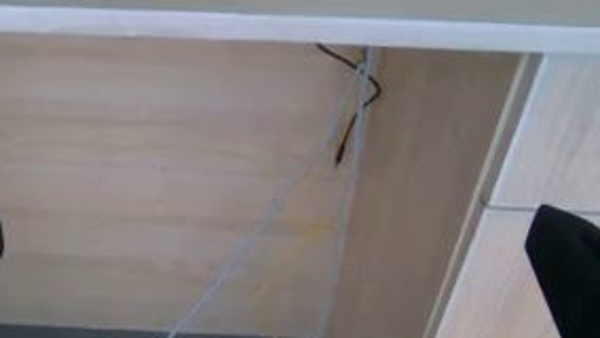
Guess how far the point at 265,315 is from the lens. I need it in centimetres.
The depth is 132.4 centimetres.
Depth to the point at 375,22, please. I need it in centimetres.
43.5 centimetres from the camera.
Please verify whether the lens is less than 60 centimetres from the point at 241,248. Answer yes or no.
No.
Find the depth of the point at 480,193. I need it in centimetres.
Close to 53.8 centimetres.
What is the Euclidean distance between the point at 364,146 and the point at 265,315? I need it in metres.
roughly 0.445 metres
